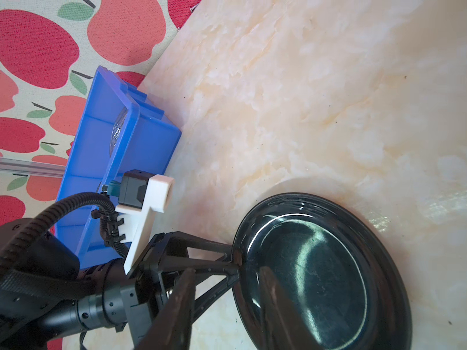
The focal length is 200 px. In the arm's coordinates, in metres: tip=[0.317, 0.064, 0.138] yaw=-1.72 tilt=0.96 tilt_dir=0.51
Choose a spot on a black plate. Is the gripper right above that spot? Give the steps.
Black plate: at (299, 235)
Where the gripper would land: (307, 250)
Offset right in the image ≈ -0.005 m
Offset up in the image ≈ 0.012 m
Image right, in the arm's axes = (cos(yaw), sin(yaw)) = (cos(-1.72), sin(-1.72)) = (-0.149, -0.989)
Image up, in the arm's axes = (-sin(yaw), cos(yaw)) = (0.989, -0.149)
Move = offset right · image right + offset up · image up = -0.005 · (-0.149, -0.989) + 0.012 · (0.989, -0.149) = (0.013, 0.003) m
Goal = tip + move = (0.317, 0.064) + (0.013, 0.003) = (0.330, 0.067) m
Distance to move = √(0.013² + 0.003²) = 0.013 m
Lined up (within 0.02 m)? 0.013 < 0.02, so yes
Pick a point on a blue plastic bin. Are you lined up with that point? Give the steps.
Blue plastic bin: at (148, 139)
Where the gripper would land: (307, 250)
Offset right in the image ≈ -0.213 m
Offset up in the image ≈ 0.142 m
Image right, in the arm's axes = (cos(yaw), sin(yaw)) = (cos(-1.72), sin(-1.72)) = (-0.149, -0.989)
Image up, in the arm's axes = (-sin(yaw), cos(yaw)) = (0.989, -0.149)
Move = offset right · image right + offset up · image up = -0.213 · (-0.149, -0.989) + 0.142 · (0.989, -0.149) = (0.172, 0.189) m
Goal = tip + move = (0.317, 0.064) + (0.172, 0.189) = (0.489, 0.253) m
Distance to move = √(0.172² + 0.189²) = 0.256 m
Lined up (within 0.02 m)? 0.256 ≥ 0.02, so no
